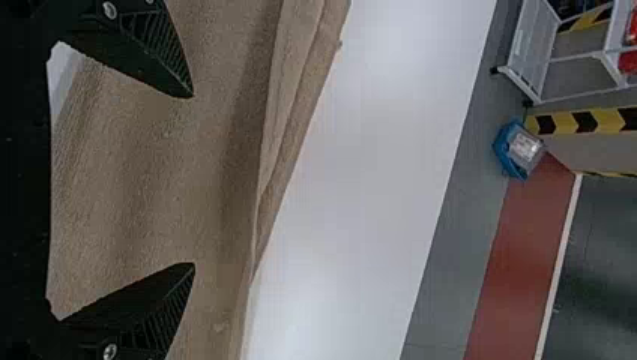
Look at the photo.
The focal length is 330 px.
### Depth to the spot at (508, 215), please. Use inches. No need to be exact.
76 inches

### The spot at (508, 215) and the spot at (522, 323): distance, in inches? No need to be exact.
30 inches

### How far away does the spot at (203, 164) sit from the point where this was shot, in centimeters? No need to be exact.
24 centimeters

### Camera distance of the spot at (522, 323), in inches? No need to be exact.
83 inches

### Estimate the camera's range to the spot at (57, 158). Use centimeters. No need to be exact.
20 centimeters

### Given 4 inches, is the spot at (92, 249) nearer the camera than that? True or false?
false

